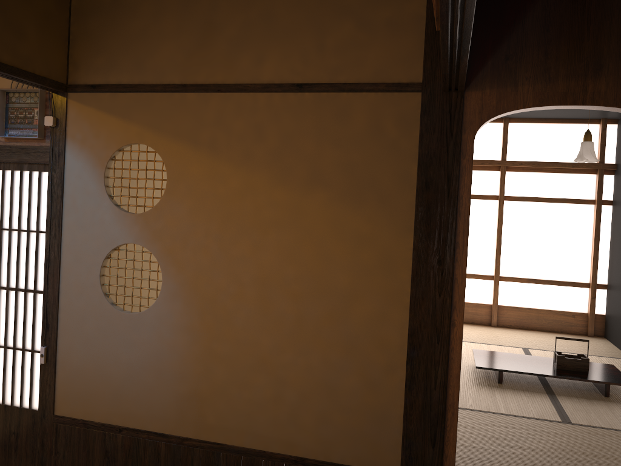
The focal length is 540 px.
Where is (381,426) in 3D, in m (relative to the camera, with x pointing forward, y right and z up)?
(2.85, 0.37, -1.11)

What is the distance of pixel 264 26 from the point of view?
9.82ft

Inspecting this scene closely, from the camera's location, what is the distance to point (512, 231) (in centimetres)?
1064

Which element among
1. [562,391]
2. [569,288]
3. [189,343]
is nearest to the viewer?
[189,343]

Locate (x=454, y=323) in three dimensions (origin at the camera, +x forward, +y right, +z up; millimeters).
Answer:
(2753, 738, -544)

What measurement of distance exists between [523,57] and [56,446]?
3512mm

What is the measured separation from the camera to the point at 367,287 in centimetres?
286

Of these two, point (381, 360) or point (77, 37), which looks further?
point (77, 37)

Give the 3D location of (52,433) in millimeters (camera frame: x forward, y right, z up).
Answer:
(3352, -1609, -1347)

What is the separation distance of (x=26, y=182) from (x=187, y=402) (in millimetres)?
3152

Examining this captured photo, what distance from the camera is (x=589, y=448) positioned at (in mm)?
3275

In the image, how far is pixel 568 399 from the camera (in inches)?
163

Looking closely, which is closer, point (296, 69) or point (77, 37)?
point (296, 69)

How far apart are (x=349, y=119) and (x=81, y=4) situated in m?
1.83

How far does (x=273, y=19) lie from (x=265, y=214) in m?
1.08

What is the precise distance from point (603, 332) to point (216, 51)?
5737mm

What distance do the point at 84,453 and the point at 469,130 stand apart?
2946mm

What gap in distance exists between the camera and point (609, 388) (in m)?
4.24

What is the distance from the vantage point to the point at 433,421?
2.78 metres

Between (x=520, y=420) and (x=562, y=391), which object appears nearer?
(x=520, y=420)

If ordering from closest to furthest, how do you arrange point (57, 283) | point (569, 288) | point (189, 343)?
1. point (189, 343)
2. point (57, 283)
3. point (569, 288)

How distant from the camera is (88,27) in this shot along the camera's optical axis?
3272mm

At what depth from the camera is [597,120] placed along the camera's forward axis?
6.41 metres
